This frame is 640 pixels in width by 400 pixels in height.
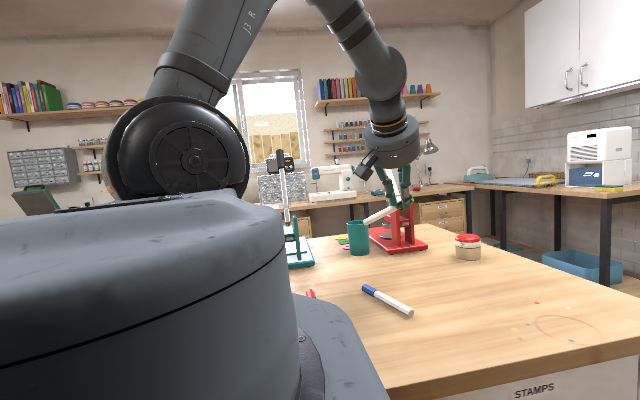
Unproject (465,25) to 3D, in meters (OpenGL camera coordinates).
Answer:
(1.491, 1.788, -2.828)

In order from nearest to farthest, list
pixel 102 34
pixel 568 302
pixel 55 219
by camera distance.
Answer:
pixel 55 219, pixel 568 302, pixel 102 34

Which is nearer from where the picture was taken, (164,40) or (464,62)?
(164,40)

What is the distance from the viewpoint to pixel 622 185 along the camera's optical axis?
1485 millimetres

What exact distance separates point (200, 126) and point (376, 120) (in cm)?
33.2

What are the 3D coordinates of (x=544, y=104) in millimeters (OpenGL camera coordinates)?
(1687, 718, -2074)

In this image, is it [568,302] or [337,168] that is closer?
[568,302]

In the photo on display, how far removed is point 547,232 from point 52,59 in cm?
457.1

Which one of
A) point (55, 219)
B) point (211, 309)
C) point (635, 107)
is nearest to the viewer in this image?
point (211, 309)

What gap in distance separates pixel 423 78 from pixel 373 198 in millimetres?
1498

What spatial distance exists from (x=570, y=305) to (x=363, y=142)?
2.438 m

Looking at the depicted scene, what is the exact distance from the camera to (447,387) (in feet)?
1.183

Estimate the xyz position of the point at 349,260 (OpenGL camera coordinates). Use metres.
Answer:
(0.089, -0.182, -0.828)

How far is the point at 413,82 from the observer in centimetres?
281.2

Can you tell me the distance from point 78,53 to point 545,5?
3694 millimetres

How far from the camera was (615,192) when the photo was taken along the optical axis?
58.23 inches

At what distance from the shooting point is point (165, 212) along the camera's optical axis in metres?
0.099

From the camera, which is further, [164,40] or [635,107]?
[164,40]

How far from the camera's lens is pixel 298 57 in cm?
262.9

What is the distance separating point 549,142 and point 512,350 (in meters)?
2.695

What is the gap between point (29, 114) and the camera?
2.195 m

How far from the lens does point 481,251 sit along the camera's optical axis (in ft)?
2.611

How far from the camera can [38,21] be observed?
2.085 metres
